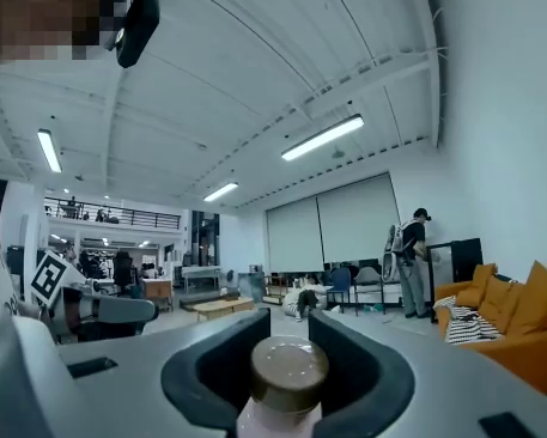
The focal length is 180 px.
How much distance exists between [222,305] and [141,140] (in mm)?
2882

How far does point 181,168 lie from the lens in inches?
132.57

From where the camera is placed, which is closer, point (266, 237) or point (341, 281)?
point (341, 281)

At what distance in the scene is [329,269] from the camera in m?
3.94

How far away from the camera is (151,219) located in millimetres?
6258

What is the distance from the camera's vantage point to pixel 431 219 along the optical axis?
2.44m

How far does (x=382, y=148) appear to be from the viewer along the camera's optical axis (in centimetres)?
299.2

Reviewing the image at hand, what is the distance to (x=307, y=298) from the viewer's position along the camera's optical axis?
3.17 m

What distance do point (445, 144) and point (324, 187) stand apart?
2592mm

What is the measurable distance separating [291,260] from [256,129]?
3367 mm

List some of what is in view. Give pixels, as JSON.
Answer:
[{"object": "brown cap", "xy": [283, 376]}]

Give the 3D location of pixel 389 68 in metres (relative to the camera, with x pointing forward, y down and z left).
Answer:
(1.309, -1.559, -1.154)

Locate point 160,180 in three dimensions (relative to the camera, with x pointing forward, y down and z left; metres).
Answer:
(3.714, -0.871, 2.539)

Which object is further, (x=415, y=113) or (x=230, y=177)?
(x=230, y=177)

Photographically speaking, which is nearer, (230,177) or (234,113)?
(234,113)

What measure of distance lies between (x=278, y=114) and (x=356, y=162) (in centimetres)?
214.5

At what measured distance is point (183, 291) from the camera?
542.4 cm

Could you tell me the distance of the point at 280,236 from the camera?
5089 millimetres
